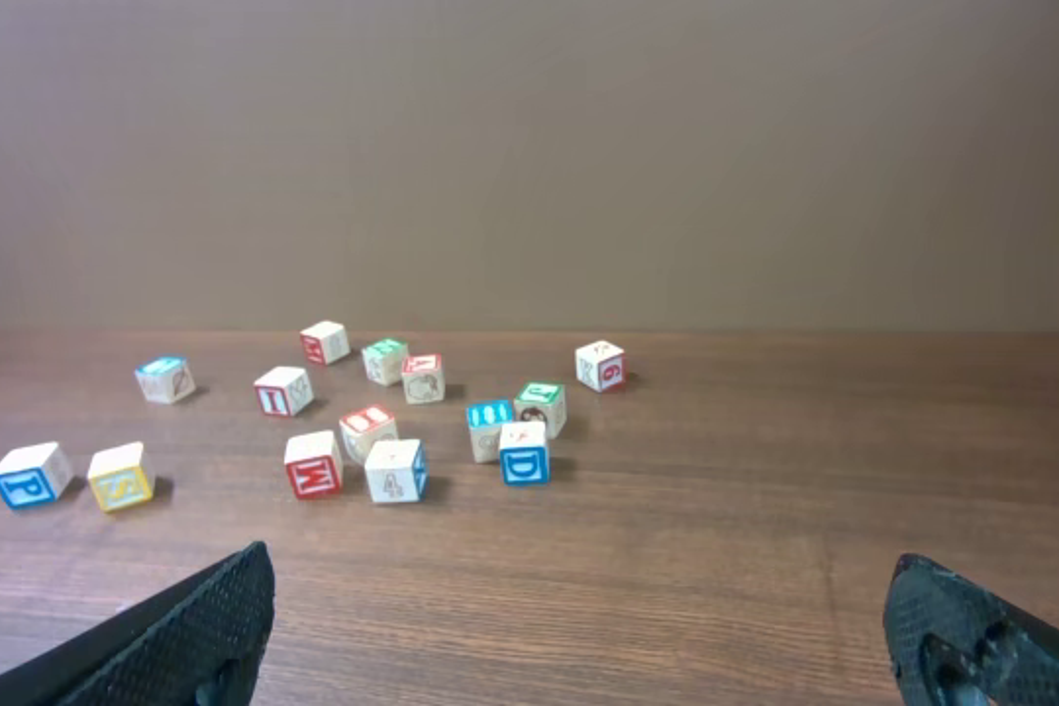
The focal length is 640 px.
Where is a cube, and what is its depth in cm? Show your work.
Location: (30, 477)
Endpoints: (26, 448), (37, 502)
Apparent size = sqrt((37 - 26)**2 + (502 - 448)**2) = 55 px
Actual size ~ 3.8 cm
Distance from the camera = focal length * actual size / apparent size = 640 * 3.8 / 55 = 44.2 cm
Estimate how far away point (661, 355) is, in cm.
58.4
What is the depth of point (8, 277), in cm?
72.5
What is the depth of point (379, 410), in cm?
46.2
